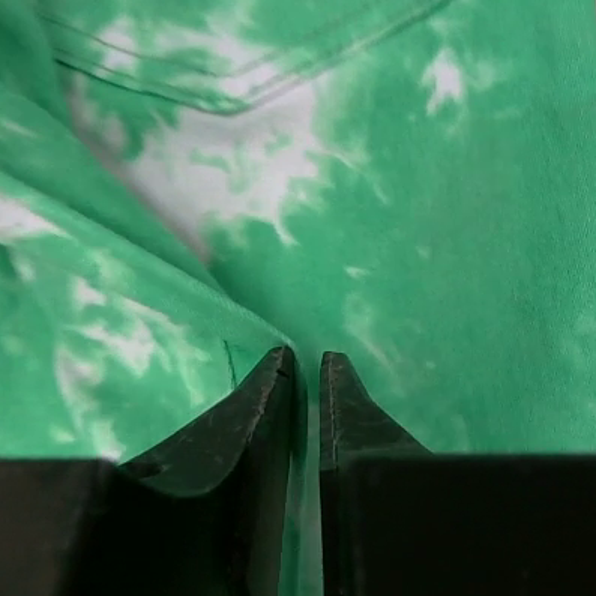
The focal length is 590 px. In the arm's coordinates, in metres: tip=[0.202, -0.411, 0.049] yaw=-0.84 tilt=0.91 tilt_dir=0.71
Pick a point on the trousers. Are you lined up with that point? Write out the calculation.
Trousers: pixel (493, 234)
Spot straight below the gripper: (311, 361)
Error right in the image ≈ 0.053 m
Error up in the image ≈ 0.037 m
Image right, in the arm's axes = (cos(yaw), sin(yaw)) = (cos(-0.84), sin(-0.84)) = (0.667, -0.745)
Image up, in the arm's axes = (-sin(yaw), cos(yaw)) = (0.745, 0.667)
Move = error right * image right + error up * image up = 0.053 * (0.667, -0.745) + 0.037 * (0.745, 0.667) = (0.063, -0.015) m
Target = tip + move = (0.202, -0.411) + (0.063, -0.015) = (0.265, -0.426) m
Length of the move = sqrt(0.063^2 + (-0.015)^2) = 0.065 m
Lined up (within 0.02 m)? 0.065 >= 0.02, so no
